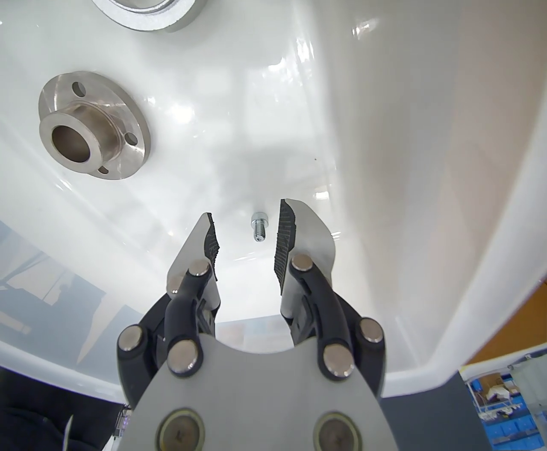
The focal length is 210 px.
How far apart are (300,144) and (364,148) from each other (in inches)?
1.34

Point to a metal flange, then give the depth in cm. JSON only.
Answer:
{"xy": [93, 126], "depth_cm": 9.0}

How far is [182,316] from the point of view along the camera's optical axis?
0.222 feet

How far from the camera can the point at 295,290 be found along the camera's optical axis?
0.08 metres

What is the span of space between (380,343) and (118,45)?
0.516ft

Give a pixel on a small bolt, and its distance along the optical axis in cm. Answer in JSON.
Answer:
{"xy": [257, 227], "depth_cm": 14.6}

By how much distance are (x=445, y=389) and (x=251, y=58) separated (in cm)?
104.8

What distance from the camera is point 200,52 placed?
0.289ft

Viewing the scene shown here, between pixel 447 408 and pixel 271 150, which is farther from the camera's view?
pixel 447 408

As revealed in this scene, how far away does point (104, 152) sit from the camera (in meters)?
0.10

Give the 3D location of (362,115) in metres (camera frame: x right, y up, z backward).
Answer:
(0.047, 0.049, -0.095)

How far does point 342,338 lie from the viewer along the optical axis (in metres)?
0.06

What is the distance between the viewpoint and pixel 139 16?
0.235 ft

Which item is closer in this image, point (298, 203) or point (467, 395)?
point (298, 203)

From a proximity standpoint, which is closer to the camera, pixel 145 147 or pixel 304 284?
pixel 304 284

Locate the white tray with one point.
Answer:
(427, 204)

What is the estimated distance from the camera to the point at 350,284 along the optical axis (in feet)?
0.66

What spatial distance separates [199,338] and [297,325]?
0.126 ft

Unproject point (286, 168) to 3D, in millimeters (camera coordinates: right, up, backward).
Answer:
(14, 30, -124)

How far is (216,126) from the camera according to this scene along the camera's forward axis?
4.30 inches
